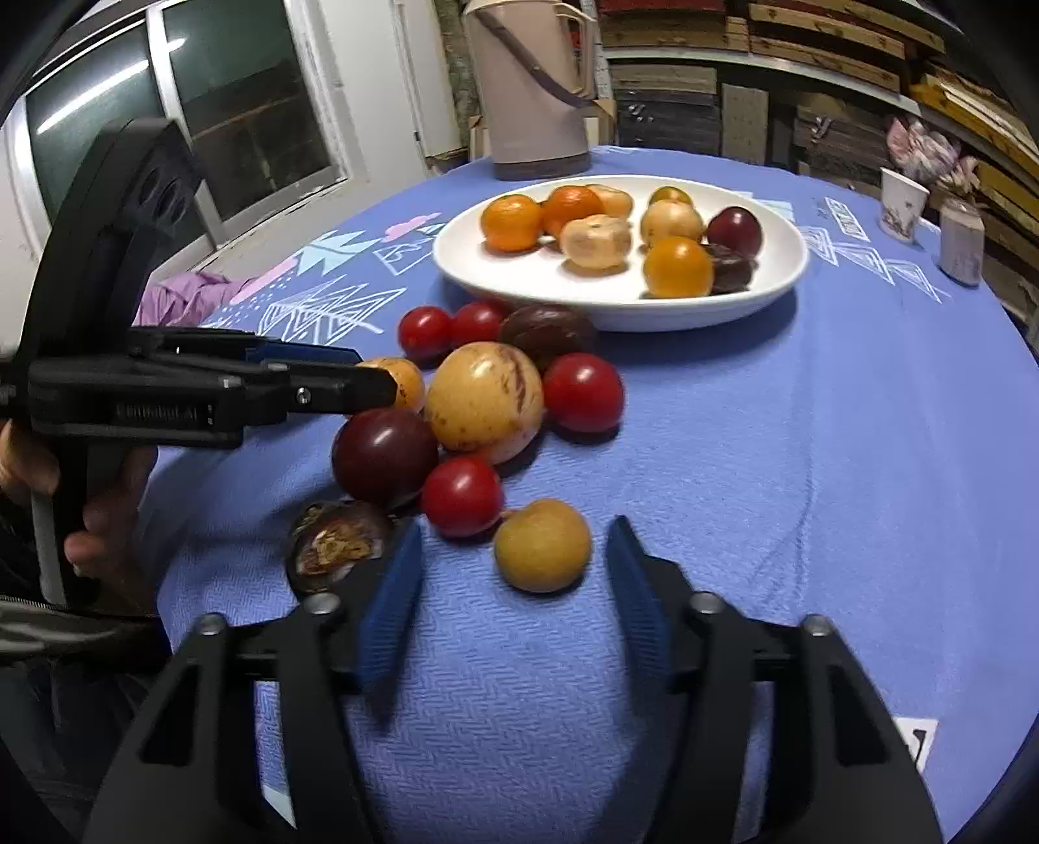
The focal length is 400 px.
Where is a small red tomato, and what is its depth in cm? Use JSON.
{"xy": [582, 385], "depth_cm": 14.3}
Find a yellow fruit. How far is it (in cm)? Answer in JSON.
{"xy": [543, 543], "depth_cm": 10.6}
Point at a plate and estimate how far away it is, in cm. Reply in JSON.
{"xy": [780, 253], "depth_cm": 20.3}
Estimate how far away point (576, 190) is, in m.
0.243
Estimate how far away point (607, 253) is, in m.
0.220
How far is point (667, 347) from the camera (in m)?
0.189
